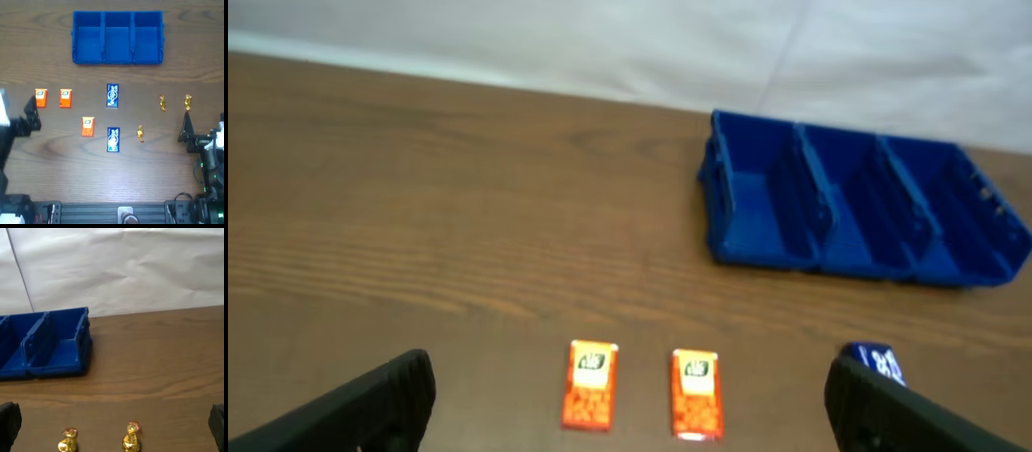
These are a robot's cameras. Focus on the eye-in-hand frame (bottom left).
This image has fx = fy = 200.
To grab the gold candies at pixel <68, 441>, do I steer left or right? left
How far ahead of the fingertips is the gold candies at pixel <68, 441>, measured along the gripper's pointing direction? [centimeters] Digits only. 9.4
